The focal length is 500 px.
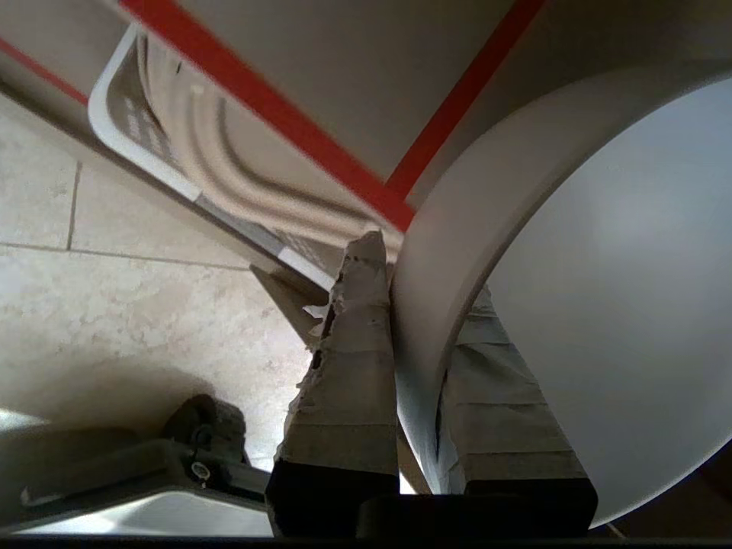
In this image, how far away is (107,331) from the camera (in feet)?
2.065

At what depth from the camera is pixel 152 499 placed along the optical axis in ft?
1.520

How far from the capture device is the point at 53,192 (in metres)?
0.542

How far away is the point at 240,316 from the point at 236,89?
2.000 feet

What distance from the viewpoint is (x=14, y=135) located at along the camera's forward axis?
50.5 centimetres

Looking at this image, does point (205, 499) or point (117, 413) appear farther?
point (117, 413)

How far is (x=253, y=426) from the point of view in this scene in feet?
2.636

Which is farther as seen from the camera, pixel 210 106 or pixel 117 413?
pixel 117 413

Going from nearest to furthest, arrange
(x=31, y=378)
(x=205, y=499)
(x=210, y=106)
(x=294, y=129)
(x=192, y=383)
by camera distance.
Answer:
(x=294, y=129) < (x=210, y=106) < (x=205, y=499) < (x=31, y=378) < (x=192, y=383)

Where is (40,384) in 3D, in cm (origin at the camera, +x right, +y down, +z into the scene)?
(-41.1, 13.9, 61.5)

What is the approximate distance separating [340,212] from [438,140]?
10.1 centimetres

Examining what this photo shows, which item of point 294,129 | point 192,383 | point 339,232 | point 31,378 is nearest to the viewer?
point 294,129

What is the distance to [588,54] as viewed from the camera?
190 millimetres

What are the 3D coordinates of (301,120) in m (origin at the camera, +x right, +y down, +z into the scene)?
(-0.019, -0.044, 0.143)

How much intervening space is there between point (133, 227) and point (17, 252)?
123 mm

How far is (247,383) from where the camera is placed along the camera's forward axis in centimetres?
76.3

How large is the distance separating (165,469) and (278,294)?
0.209 metres

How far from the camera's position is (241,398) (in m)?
0.769

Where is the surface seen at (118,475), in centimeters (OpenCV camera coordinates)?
(-24.1, 19.5, 47.4)

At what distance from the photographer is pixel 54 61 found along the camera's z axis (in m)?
0.427

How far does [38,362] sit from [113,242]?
18.0 centimetres

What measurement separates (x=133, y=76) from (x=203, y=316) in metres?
0.433
